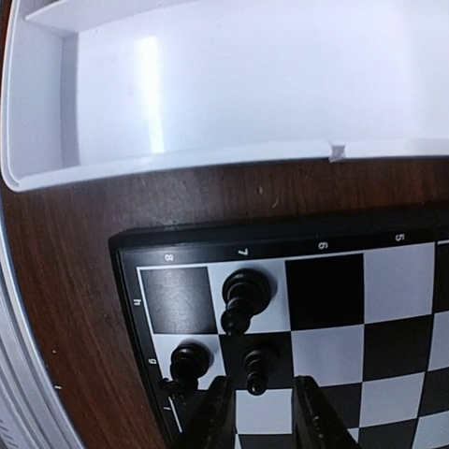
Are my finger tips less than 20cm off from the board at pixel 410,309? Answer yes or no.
yes
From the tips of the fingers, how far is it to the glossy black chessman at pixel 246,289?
4.1cm
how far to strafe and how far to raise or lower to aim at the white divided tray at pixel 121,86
left: 6.7cm, up: 9.3cm
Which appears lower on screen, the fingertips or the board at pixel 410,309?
the fingertips
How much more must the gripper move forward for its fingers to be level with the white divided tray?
8.4cm
